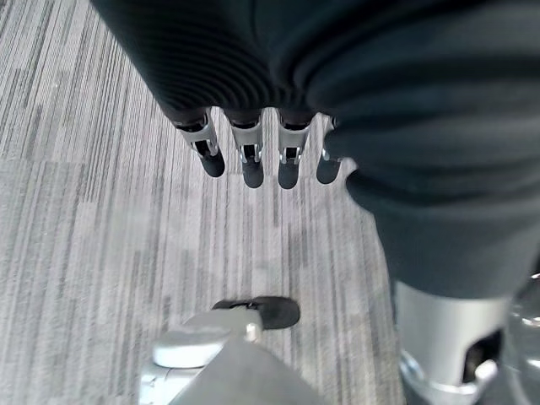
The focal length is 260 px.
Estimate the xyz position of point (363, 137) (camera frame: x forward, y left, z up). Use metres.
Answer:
(0.061, -0.020, 0.018)

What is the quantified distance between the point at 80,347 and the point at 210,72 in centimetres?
57.9

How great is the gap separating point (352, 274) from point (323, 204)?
16.4cm

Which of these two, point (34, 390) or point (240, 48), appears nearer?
point (240, 48)

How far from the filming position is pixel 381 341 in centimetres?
54.5

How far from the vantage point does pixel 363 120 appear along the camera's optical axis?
6.0 centimetres

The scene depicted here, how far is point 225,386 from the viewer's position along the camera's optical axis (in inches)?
5.62

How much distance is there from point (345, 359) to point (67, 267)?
0.559 m

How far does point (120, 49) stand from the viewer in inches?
23.94

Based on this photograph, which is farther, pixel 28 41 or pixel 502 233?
pixel 28 41

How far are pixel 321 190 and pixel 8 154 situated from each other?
643 mm

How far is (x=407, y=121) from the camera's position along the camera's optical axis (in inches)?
2.03

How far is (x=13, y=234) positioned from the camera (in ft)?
1.609

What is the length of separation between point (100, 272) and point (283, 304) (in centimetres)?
35.1

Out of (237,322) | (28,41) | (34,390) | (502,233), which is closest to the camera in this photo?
(502,233)

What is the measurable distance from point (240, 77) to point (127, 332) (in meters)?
0.546

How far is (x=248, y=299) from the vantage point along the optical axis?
0.520 m

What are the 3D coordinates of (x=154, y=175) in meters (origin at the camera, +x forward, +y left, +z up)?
(0.554, 0.253, 0.089)

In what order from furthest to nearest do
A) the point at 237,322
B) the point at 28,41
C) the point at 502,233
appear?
the point at 28,41
the point at 237,322
the point at 502,233

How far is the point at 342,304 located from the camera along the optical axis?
55.0 cm

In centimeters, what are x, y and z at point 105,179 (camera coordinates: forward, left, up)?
(53.8, 34.6, 7.8)

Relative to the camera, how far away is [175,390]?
0.236m

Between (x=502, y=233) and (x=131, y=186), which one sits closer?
(x=502, y=233)
